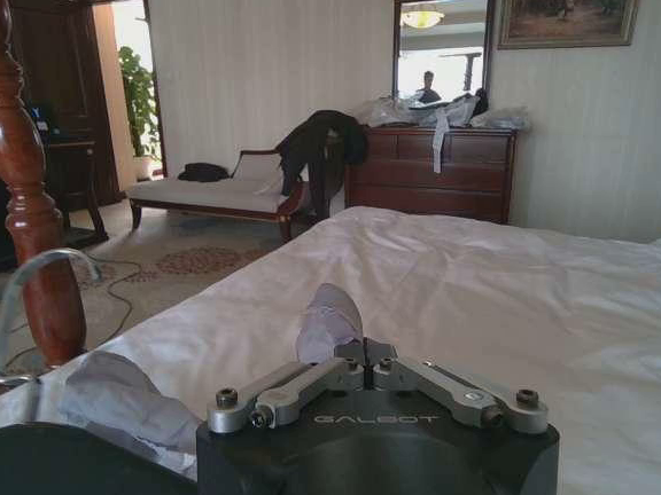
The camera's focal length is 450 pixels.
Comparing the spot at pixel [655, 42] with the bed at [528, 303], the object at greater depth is the spot at pixel [655, 42].
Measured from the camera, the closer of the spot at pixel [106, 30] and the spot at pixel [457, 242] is the spot at pixel [457, 242].
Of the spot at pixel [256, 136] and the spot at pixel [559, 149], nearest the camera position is the spot at pixel [559, 149].
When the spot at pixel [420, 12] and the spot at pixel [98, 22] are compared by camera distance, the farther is the spot at pixel [98, 22].
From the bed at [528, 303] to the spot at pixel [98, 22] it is five hundred thirty-four centimetres.
